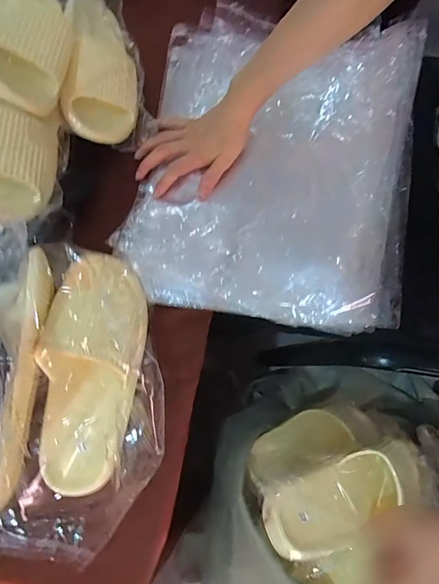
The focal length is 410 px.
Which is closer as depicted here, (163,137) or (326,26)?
(326,26)

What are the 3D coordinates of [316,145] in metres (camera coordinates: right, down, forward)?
(0.126, -0.190, 0.525)

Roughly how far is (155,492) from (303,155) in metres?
0.461

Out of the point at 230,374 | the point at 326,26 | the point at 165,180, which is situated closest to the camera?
the point at 326,26

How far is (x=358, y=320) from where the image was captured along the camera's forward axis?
46.0cm

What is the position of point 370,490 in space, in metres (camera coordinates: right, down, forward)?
(0.178, 0.233, 0.473)

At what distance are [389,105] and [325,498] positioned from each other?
0.473m

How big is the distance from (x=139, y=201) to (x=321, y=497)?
0.430 metres

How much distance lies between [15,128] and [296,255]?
345mm

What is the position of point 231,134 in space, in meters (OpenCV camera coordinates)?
(0.015, -0.203, 0.523)

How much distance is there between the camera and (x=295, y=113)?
1.811 ft

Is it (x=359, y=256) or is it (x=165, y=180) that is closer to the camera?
(x=359, y=256)

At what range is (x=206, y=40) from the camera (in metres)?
0.583

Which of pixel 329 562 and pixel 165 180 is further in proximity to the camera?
pixel 165 180

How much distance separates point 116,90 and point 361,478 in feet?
1.874

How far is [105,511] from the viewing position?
0.441 meters

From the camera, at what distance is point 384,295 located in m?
0.457

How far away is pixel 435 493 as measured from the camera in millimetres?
526

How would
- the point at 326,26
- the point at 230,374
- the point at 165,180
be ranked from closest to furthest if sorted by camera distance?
the point at 326,26 < the point at 165,180 < the point at 230,374

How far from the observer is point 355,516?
1.538 ft

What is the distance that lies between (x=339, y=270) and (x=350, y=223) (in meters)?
0.062

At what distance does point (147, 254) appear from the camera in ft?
1.649

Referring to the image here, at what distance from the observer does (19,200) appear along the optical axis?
1.460 feet
